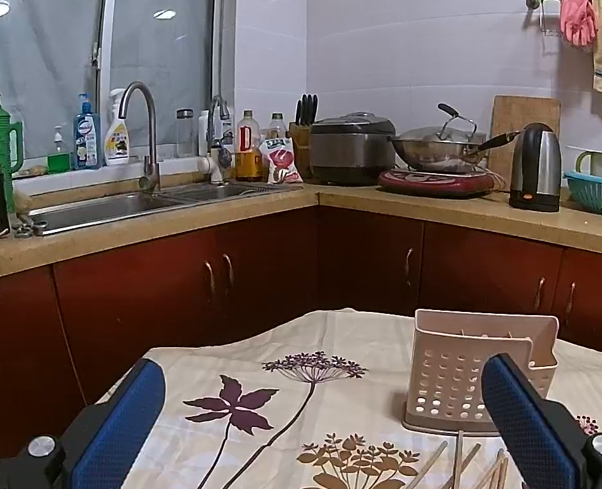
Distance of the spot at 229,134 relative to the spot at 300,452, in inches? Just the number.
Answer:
49.3
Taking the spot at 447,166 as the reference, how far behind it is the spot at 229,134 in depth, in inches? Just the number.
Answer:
13.4
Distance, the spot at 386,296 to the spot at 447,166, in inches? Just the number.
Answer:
17.0
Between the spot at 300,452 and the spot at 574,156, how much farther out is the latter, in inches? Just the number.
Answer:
21.4
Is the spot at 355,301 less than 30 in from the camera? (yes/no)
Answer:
No.
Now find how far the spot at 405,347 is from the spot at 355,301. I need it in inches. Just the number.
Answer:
19.8
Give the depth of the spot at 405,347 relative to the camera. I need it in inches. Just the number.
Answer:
26.5
